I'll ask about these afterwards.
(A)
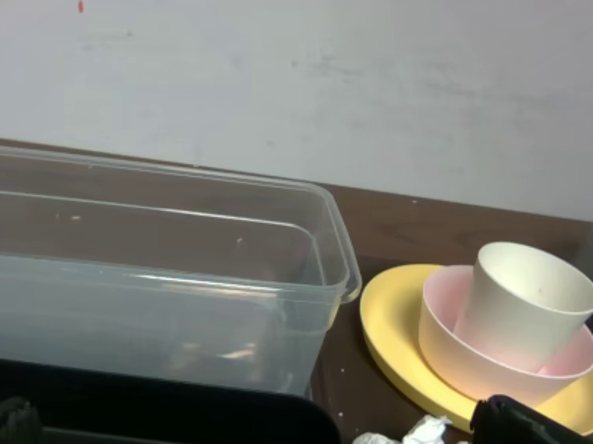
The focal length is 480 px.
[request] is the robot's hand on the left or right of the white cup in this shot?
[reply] left
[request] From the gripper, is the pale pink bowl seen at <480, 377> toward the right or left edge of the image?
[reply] right
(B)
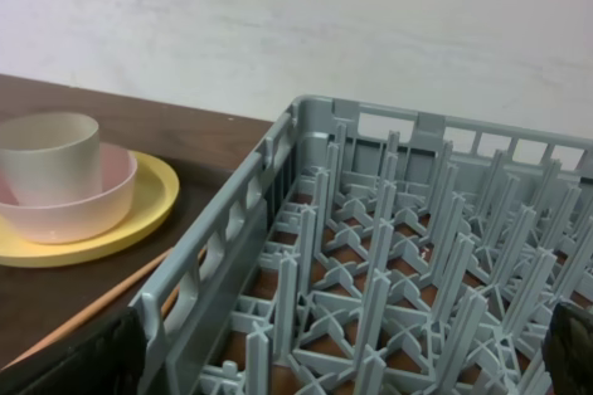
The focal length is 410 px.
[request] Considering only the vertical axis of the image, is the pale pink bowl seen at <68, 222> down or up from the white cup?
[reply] down
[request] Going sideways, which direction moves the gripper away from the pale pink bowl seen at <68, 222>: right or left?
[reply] right
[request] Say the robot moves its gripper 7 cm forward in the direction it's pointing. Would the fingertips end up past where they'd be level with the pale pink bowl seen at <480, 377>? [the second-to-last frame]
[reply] no
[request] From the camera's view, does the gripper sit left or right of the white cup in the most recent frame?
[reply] right
